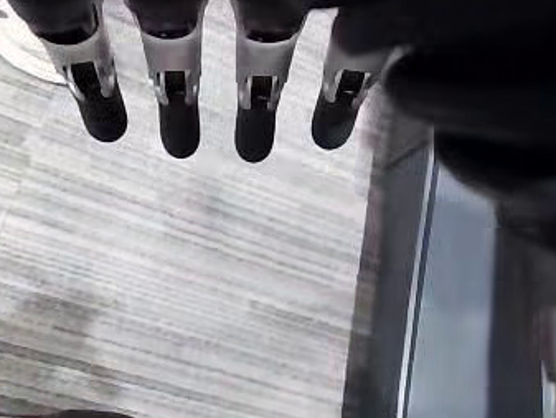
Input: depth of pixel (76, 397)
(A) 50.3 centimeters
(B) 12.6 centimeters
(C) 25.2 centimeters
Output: (A)
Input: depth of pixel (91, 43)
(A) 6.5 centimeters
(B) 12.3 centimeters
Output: (B)
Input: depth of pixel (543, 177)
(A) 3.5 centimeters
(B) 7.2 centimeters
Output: (B)
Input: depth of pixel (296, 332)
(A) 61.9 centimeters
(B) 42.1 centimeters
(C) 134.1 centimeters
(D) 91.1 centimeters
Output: (A)
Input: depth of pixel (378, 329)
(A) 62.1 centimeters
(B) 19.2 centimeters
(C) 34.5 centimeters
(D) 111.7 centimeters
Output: (A)
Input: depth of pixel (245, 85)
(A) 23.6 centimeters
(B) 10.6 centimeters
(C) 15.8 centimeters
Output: (C)
